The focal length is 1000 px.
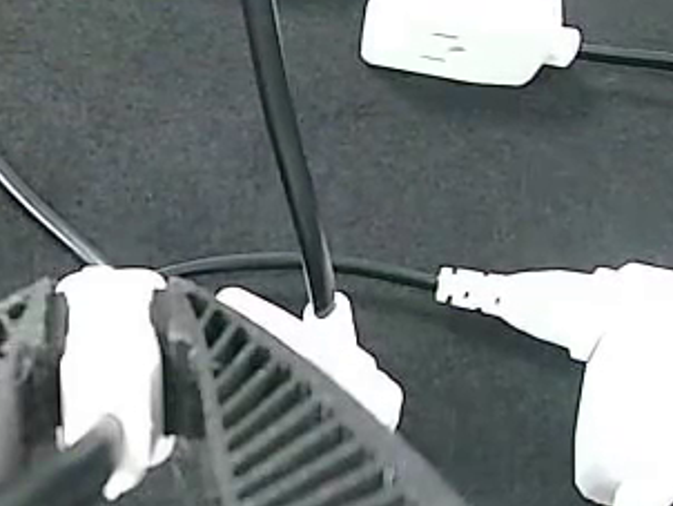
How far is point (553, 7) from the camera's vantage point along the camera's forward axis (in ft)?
0.863

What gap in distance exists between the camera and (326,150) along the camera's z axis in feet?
0.865

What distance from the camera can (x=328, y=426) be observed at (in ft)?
0.344

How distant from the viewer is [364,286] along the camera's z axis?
246 mm

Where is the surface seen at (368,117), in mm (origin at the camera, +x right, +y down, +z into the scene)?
(9, -36, 270)

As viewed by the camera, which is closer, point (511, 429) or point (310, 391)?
point (310, 391)

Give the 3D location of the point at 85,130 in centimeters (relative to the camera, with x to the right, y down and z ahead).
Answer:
(-6.6, -3.2, 25.8)

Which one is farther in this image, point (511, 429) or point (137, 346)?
point (511, 429)

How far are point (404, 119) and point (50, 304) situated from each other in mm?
160

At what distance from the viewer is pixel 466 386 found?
0.239 m

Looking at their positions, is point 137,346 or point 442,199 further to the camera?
point 442,199

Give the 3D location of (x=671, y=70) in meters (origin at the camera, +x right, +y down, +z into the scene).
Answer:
(0.091, -0.050, 0.285)

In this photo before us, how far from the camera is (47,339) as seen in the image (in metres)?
0.119

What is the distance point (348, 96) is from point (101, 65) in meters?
0.068

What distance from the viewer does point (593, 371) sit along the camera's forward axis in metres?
0.226

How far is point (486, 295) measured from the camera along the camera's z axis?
0.237 m

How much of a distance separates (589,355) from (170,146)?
4.48 inches

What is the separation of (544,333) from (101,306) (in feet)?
0.439

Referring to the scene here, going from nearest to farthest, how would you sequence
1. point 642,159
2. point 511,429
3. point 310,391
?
point 310,391 → point 511,429 → point 642,159

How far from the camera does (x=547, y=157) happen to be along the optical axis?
0.270 m

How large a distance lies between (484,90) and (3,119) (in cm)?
13.0

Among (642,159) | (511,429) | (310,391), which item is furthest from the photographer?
(642,159)
